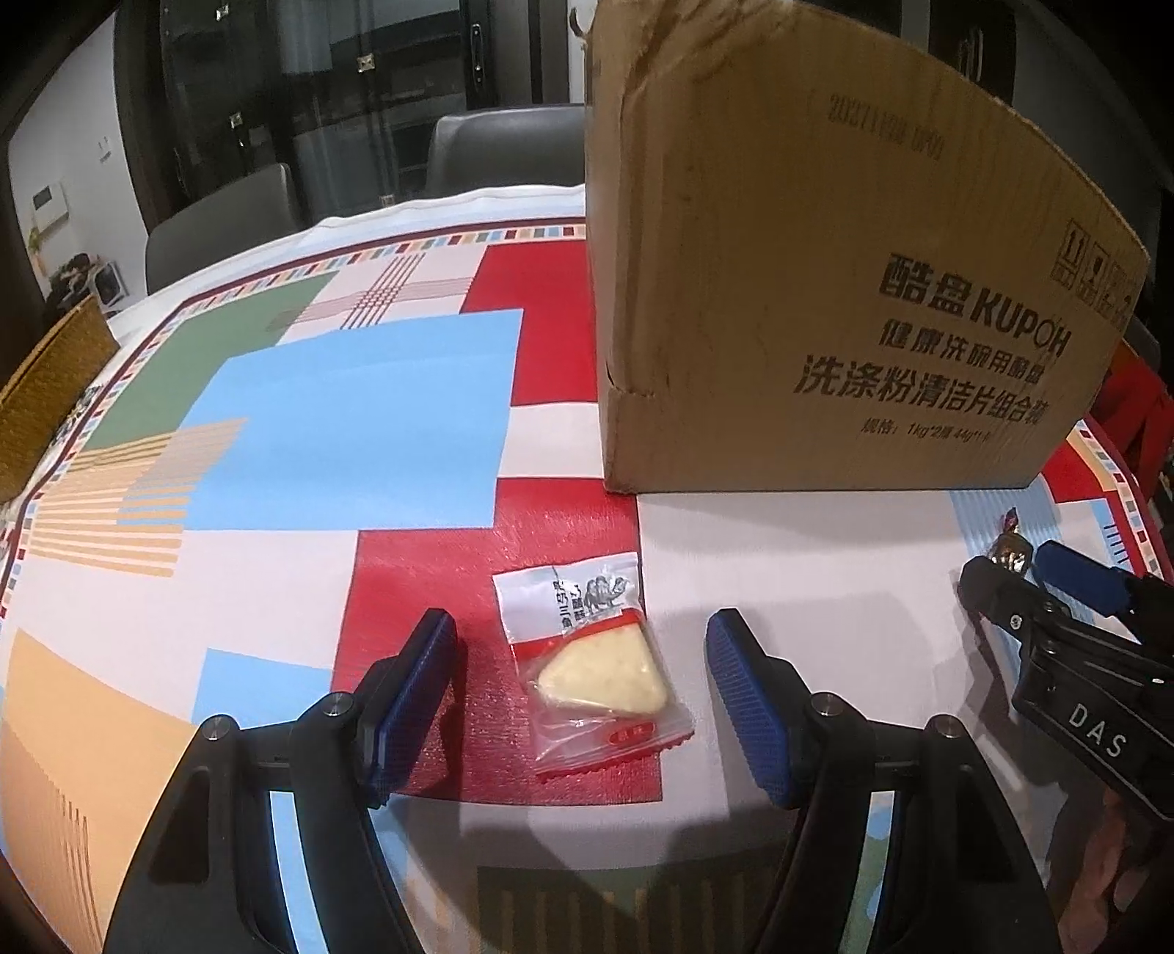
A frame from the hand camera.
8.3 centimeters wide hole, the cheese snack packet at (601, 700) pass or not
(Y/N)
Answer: Y
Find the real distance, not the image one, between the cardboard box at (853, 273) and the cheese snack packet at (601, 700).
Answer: The vector from the cardboard box at (853, 273) to the cheese snack packet at (601, 700) has a length of 12.3 centimeters.
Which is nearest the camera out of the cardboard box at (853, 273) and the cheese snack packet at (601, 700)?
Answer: In the depth comparison of the cardboard box at (853, 273) and the cheese snack packet at (601, 700), the closer one is the cardboard box.
